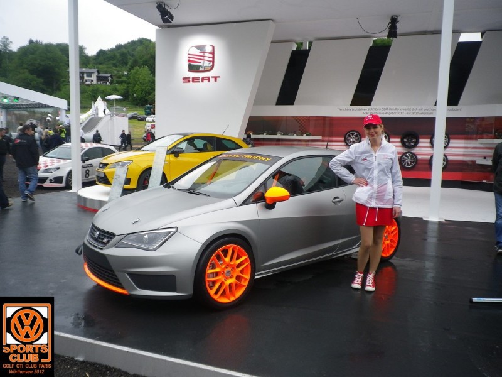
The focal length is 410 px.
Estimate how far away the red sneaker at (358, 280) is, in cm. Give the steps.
Edge pixels: (358, 272), (355, 289)
Actual size across the view ≈ 17.8 cm
Size in pixels = √((358 − 355)² + (289 − 272)²) = 17 px
Distance = focal length × actual size ÷ size in pixels = 410 × 17.8 ÷ 17 = 429.3 cm
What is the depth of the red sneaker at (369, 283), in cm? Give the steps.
Edge pixels: (369, 272), (369, 291)
Actual size across the view ≈ 19.4 cm
Size in pixels = 291 − 272 = 19 px
Distance = focal length × actual size ÷ size in pixels = 410 × 19.4 ÷ 19 = 418.6 cm
